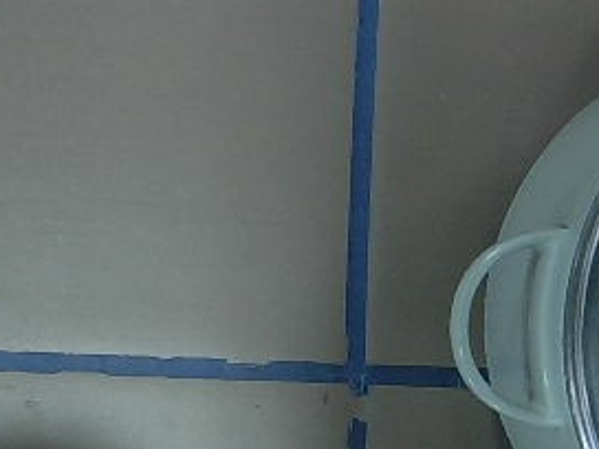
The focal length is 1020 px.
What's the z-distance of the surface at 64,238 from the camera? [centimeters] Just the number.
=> 48.9
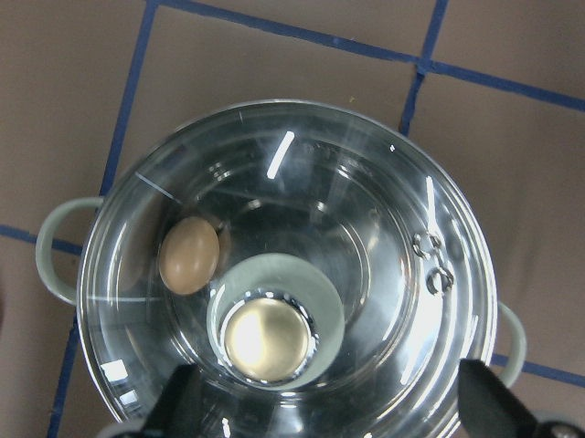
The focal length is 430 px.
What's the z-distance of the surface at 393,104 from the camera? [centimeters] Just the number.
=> 37.4
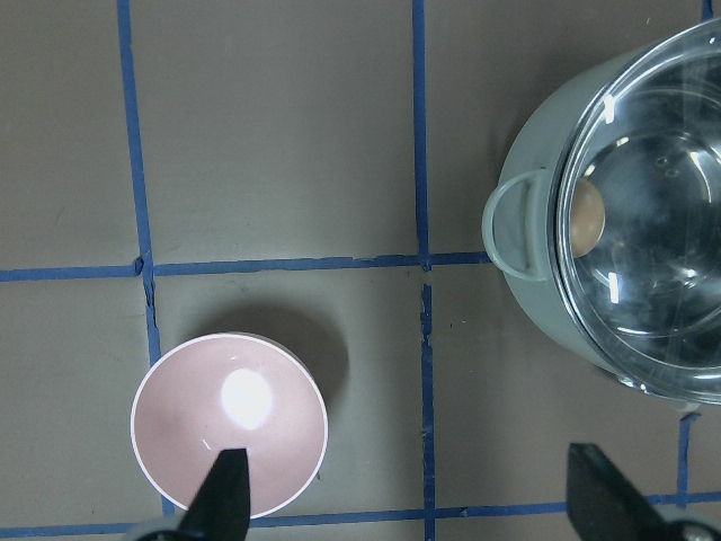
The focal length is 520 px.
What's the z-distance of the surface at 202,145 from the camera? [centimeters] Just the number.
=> 43.8
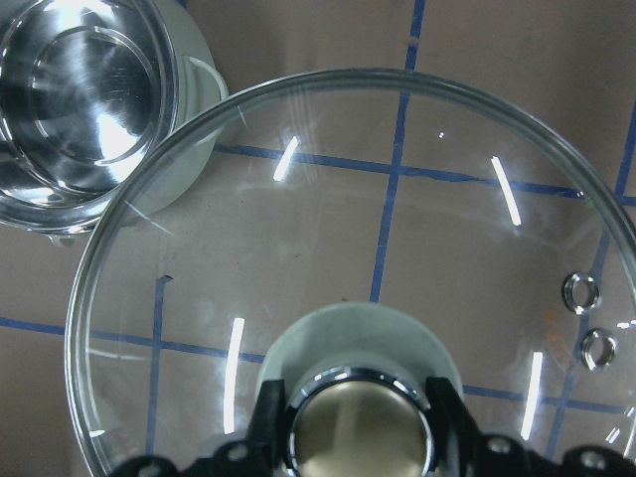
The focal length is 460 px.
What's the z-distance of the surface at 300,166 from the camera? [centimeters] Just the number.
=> 49.7
